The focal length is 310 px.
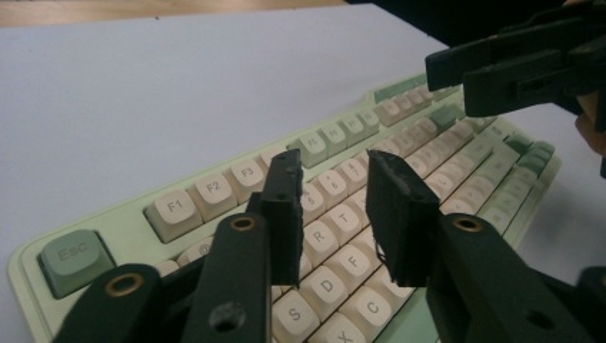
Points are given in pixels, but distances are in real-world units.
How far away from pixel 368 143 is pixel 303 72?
0.145 meters

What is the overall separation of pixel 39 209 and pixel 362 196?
165 millimetres

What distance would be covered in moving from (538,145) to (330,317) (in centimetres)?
25.8

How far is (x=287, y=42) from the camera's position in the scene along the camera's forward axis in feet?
1.190

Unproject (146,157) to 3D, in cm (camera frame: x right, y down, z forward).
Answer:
(-9.7, -0.9, 19.3)

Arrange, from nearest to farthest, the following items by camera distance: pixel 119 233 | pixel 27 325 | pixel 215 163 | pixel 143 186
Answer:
pixel 27 325 < pixel 119 233 < pixel 143 186 < pixel 215 163

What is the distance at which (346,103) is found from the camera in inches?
11.72

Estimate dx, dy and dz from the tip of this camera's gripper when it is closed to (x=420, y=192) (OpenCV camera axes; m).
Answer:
(0.021, 0.003, -0.031)

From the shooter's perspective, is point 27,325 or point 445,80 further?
point 445,80

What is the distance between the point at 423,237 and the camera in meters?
0.079

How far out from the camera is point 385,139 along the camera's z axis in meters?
0.207

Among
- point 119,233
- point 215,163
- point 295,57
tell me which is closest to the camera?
point 119,233

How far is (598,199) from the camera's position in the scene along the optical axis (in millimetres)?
286

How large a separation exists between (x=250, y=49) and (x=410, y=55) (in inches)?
9.12

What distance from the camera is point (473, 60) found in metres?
0.201

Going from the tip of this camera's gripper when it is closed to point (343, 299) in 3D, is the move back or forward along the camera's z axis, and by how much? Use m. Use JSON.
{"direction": "forward", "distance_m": 0.020}

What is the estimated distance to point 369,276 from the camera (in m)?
0.145

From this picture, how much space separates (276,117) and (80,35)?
7.44 inches

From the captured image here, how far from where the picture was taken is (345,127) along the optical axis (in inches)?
7.96

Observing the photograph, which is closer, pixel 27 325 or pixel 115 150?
pixel 27 325

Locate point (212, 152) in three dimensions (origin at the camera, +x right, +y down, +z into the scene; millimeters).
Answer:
(-61, -13, 210)

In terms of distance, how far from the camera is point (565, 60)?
0.479 ft

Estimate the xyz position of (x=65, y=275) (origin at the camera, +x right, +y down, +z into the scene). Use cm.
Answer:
(-7.9, 3.4, 10.3)

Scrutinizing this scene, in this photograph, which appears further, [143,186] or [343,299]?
[143,186]

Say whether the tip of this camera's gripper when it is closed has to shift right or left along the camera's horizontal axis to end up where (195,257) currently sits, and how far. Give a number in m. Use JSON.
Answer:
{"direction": "left", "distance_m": 0.050}

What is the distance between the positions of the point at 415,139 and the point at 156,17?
0.293 meters

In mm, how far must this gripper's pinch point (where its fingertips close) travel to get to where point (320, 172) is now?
68
